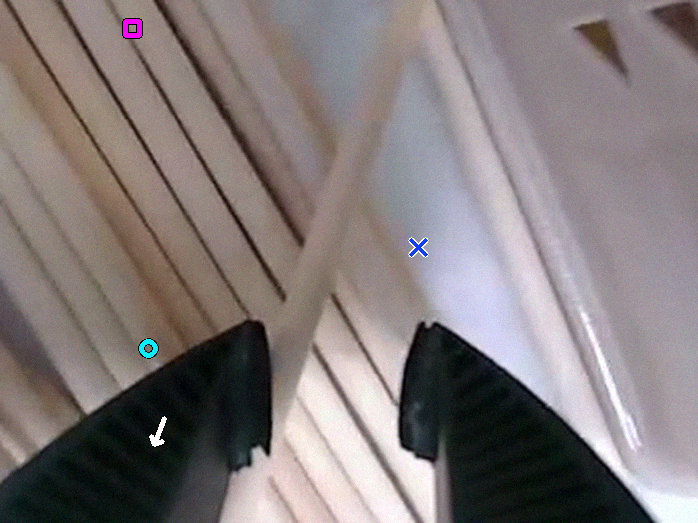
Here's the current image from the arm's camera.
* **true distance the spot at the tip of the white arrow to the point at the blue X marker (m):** 0.06
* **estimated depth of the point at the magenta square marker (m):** 0.13
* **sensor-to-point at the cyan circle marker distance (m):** 0.13
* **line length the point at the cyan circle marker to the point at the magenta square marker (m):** 0.05
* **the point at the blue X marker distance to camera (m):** 0.14
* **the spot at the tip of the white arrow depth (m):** 0.10
